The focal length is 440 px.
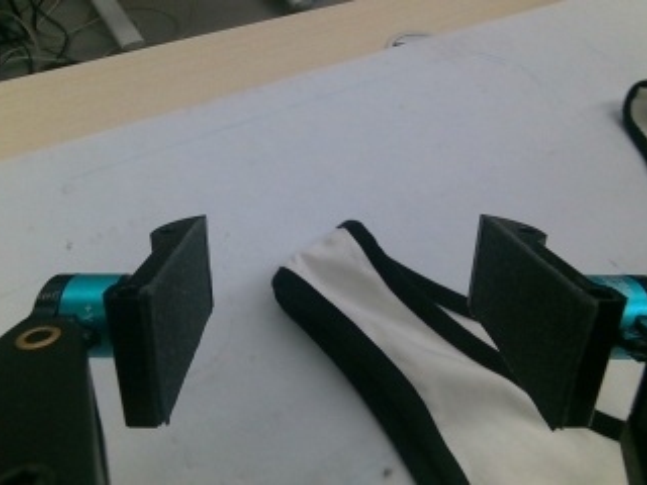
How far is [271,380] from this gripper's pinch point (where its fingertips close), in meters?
0.079

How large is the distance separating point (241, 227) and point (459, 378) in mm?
116

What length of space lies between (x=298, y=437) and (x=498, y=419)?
7.8cm

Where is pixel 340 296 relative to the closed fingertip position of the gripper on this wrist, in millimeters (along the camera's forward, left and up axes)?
(80, -2, -17)

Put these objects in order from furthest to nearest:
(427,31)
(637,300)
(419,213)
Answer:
(427,31) → (419,213) → (637,300)

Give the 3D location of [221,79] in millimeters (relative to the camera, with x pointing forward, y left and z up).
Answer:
(283, 67, 107)

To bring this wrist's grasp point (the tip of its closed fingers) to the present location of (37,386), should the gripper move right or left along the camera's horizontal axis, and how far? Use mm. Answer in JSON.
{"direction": "left", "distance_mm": 43}

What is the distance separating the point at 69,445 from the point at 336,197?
18.5 centimetres

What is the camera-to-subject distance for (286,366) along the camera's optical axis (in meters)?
0.174

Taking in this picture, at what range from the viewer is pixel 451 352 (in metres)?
0.186

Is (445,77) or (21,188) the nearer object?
(21,188)

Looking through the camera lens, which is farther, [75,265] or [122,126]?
[122,126]

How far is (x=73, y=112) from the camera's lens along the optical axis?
0.831 ft

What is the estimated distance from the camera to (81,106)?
0.257 meters

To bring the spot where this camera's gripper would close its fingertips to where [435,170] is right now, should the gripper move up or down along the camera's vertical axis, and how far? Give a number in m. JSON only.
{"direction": "up", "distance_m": 0.046}

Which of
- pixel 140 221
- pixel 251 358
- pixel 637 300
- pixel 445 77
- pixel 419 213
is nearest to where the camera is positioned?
pixel 637 300

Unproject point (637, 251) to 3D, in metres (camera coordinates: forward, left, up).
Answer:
(0.229, -0.159, -0.005)

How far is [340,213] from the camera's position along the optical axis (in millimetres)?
219

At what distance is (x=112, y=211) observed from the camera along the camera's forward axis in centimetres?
20.3

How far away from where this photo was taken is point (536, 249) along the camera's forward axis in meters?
0.091

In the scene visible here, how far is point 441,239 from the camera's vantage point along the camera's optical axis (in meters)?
0.217

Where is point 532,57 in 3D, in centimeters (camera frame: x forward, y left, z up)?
(31.4, -14.7, 13.1)

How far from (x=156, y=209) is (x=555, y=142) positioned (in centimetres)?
23.1

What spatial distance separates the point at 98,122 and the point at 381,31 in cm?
21.5

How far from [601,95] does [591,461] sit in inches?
9.35

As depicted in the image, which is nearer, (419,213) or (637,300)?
(637,300)

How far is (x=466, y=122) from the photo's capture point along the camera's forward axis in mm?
268
